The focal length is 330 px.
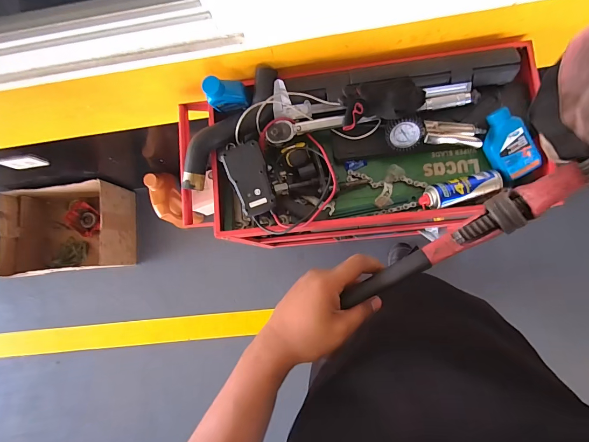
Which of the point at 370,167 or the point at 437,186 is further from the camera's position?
the point at 370,167

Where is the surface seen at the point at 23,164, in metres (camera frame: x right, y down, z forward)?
(-0.873, -0.183, 1.050)

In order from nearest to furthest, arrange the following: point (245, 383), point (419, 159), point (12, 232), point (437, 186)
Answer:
point (245, 383) → point (437, 186) → point (419, 159) → point (12, 232)

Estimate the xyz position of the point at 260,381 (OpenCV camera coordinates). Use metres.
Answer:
(-0.033, 0.153, 0.311)

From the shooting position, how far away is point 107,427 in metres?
1.51

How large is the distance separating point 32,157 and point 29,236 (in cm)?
58.7

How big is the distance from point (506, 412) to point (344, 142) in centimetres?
58.6

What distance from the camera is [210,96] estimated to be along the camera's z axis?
0.66 m

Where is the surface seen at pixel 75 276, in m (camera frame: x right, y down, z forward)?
(-0.924, 0.233, 1.371)

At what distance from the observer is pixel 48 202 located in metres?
1.46

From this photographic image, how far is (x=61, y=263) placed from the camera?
1465 millimetres

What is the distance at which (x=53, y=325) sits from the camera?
53.40 inches

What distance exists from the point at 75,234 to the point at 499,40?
1.68 meters

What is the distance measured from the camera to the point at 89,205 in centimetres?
149.1

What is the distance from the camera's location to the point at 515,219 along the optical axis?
0.836 feet

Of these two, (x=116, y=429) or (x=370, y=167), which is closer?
(x=370, y=167)

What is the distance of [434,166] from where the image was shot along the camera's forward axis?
0.72 metres

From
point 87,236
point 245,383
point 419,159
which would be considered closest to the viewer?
point 245,383

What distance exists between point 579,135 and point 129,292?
1636 millimetres

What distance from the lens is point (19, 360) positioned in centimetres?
148.6

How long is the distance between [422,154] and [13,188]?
1533 millimetres

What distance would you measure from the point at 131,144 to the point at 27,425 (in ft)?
4.43

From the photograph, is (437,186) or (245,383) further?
(437,186)
